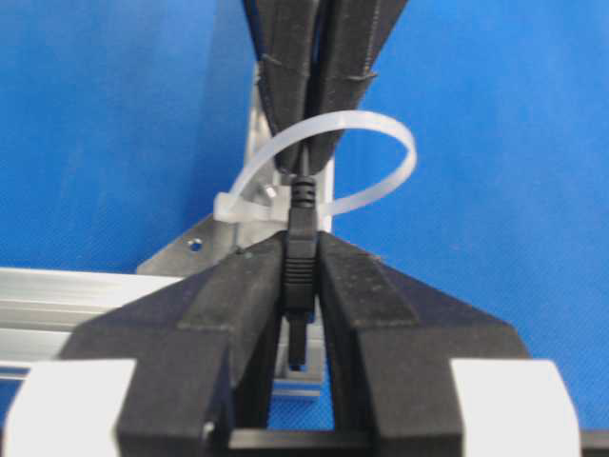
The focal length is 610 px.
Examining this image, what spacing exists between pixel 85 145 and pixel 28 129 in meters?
0.024

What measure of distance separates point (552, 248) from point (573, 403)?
0.174 feet

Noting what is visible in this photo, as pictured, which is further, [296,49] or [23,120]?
[23,120]

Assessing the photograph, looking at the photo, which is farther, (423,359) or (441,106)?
(441,106)

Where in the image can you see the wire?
(300, 258)

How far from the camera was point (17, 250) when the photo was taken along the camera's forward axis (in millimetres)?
209

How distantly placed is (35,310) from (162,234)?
0.178 ft

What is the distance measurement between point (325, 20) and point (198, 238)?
3.16 inches

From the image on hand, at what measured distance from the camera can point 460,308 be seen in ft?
0.273

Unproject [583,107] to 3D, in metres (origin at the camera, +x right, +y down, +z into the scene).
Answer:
(0.115, -0.047, 0.240)

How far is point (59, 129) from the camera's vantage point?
23.1cm

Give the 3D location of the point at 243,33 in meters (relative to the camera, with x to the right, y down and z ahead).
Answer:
(-0.021, -0.079, 0.252)

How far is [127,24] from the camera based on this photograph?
254mm

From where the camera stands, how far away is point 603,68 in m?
0.248

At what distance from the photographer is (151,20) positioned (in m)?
0.255

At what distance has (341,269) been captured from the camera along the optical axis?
113 mm

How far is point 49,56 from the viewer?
0.245 m

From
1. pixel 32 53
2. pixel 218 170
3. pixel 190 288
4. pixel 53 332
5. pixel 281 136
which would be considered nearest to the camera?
pixel 190 288
